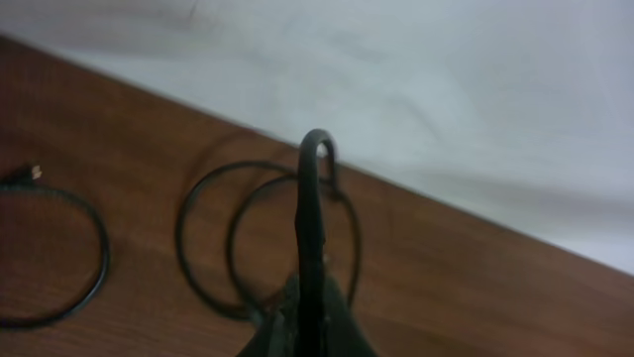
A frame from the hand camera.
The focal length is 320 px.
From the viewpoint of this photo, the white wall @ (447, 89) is 22.1 cm away.
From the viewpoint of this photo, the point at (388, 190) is 37.6 cm away.
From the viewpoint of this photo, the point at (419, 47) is 19.5 cm away.
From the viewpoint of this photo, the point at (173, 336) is 27.9 cm away.
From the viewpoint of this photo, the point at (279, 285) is 31.5 cm away.
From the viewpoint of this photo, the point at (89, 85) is 31.6 cm away.
